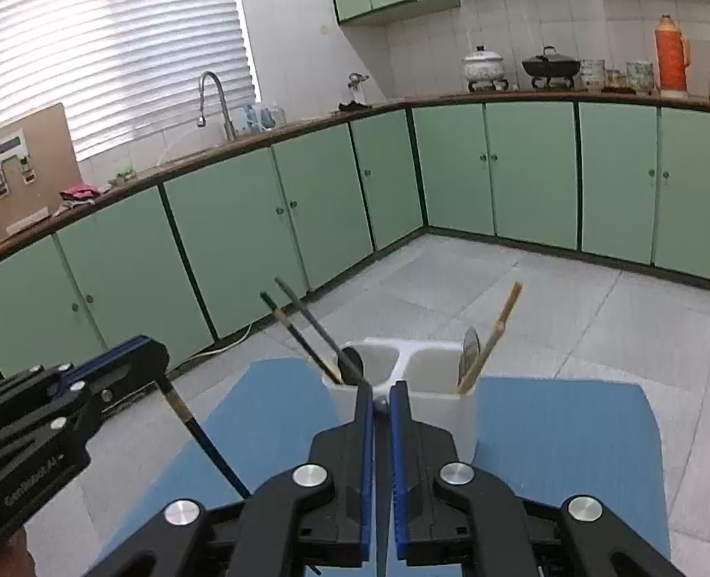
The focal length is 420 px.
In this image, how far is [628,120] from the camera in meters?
1.28

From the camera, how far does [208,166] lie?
4.802 ft

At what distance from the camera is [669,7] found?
1.20 m

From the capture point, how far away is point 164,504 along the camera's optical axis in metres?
0.42

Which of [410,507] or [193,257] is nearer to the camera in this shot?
[410,507]

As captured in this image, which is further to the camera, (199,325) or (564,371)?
(199,325)

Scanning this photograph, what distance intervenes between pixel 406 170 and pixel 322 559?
2270 mm

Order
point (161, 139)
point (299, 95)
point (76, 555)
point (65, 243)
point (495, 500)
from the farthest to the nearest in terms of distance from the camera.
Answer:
point (299, 95) → point (161, 139) → point (65, 243) → point (76, 555) → point (495, 500)

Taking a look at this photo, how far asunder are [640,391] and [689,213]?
1.33 metres

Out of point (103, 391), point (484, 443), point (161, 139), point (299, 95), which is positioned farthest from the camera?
point (299, 95)

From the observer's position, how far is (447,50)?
90.13 inches

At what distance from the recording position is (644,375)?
41.01 inches

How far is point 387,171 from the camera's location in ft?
6.92

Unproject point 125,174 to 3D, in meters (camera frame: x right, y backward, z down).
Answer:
(-1.014, -1.566, -0.496)

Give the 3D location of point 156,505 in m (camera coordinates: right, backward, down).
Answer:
(-0.253, -0.423, 0.269)

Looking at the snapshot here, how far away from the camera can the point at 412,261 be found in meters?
2.13

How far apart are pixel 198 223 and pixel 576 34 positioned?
2074 millimetres

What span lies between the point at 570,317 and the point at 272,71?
197.1 centimetres

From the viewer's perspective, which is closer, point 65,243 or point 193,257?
point 65,243

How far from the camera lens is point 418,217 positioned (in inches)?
92.41

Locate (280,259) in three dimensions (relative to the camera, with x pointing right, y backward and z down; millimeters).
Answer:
(-321, -1770, -126)

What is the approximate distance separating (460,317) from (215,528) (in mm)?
1578

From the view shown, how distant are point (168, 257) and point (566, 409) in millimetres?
1416
